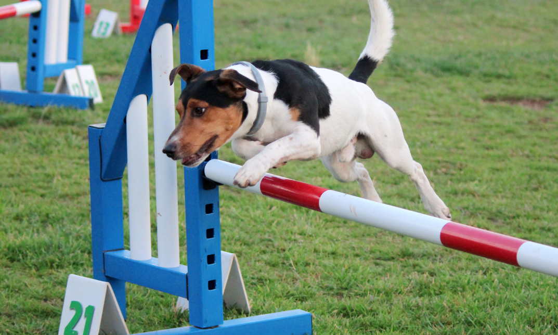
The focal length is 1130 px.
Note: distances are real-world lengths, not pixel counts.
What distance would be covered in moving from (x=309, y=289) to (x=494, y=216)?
7.88 ft

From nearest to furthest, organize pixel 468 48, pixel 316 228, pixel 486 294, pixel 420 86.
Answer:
pixel 486 294, pixel 316 228, pixel 420 86, pixel 468 48

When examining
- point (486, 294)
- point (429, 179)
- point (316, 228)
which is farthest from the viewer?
point (429, 179)

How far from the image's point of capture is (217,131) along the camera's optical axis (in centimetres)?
397

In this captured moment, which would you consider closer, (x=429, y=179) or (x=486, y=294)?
(x=486, y=294)

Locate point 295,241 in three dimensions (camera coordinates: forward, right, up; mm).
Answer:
(7516, 107, -494)

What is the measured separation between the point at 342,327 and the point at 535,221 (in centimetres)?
292

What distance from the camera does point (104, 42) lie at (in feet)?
57.9

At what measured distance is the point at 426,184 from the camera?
5.68 m

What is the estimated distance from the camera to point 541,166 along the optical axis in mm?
10016

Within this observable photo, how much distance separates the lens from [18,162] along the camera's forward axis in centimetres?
970

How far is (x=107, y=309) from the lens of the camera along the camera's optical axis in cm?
517

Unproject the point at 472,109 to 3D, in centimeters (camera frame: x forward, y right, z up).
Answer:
(1304, 224, 67)

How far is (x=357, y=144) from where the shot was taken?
5.46 metres

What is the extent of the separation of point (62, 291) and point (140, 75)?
5.95ft

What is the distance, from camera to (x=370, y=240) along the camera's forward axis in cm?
765

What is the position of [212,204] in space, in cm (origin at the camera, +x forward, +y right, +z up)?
(478, -28, -16)

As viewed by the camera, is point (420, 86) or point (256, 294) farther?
point (420, 86)

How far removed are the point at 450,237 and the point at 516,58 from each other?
13.7 metres

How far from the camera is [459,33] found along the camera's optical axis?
20.1 m

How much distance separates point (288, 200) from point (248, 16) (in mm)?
17952

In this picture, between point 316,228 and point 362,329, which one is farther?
point 316,228

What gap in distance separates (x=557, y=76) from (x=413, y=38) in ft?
14.3
